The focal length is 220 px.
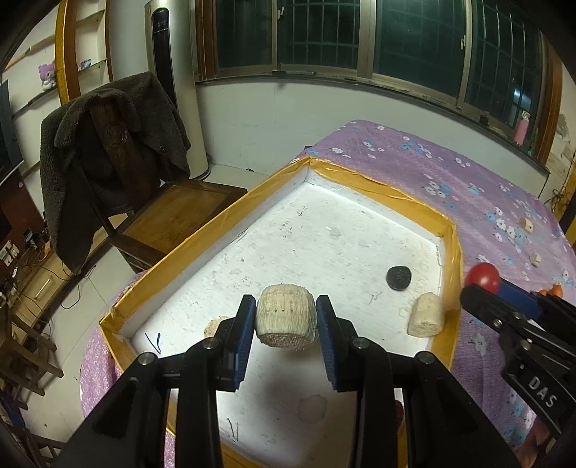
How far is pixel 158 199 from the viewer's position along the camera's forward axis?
764 mm

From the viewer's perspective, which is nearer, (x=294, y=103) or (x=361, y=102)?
(x=361, y=102)

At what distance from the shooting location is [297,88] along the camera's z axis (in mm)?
1141

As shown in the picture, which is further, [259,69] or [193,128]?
[193,128]

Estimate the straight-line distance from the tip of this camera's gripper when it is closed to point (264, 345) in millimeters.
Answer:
50

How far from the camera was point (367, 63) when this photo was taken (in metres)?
0.928

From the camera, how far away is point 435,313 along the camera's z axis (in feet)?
0.475

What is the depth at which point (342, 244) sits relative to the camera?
0.747 feet

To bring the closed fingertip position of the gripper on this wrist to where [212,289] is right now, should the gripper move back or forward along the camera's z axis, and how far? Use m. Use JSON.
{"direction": "forward", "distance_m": 0.052}

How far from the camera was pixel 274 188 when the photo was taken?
9.63 inches

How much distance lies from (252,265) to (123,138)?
0.725 metres

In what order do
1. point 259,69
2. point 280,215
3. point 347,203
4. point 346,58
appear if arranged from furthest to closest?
1. point 259,69
2. point 346,58
3. point 347,203
4. point 280,215

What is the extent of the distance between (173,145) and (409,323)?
0.914 metres

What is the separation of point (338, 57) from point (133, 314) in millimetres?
1615

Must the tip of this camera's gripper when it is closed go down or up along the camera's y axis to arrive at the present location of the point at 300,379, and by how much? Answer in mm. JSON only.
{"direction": "down", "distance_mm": 62}

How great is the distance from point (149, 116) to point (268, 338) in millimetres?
855

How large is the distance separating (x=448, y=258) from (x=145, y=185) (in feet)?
2.963

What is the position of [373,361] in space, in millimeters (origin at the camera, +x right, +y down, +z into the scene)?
(30, 40, 64)

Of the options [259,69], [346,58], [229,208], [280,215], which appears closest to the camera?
[229,208]

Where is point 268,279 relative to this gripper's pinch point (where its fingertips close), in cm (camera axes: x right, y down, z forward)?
(-1.5, -0.3, 6.3)

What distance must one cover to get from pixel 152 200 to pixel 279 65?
122.3 cm

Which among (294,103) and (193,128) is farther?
(193,128)

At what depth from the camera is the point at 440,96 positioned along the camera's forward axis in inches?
32.48

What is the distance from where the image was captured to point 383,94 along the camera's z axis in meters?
0.941

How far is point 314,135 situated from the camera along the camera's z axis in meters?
1.320

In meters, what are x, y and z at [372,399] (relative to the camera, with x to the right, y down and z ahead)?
(0.025, 0.045, 0.049)

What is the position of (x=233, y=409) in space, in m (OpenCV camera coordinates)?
(-0.036, 0.113, 0.118)
